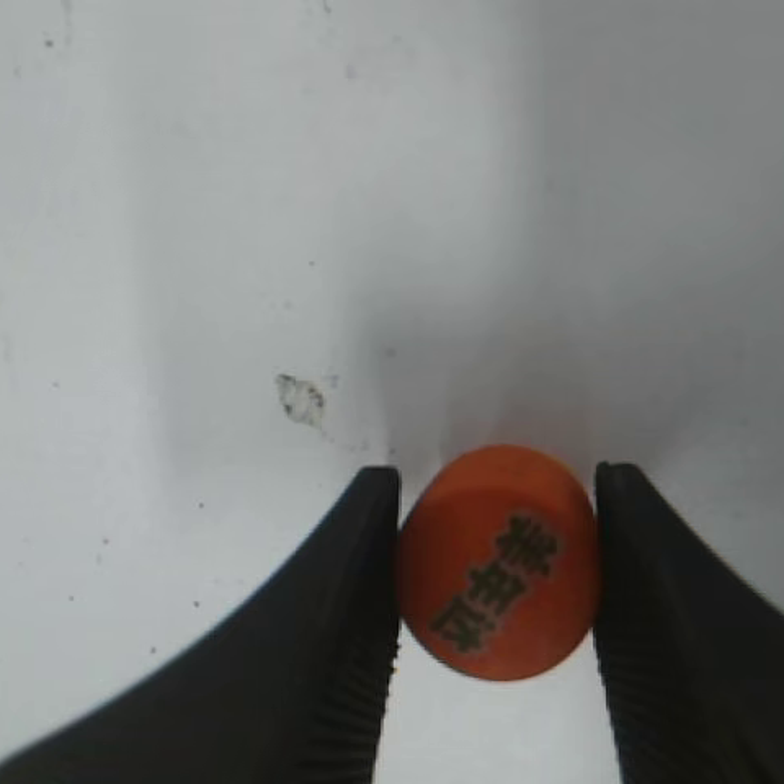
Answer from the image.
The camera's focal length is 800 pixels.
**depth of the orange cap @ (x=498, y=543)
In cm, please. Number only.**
10.3

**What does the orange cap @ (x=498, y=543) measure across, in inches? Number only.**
1.1

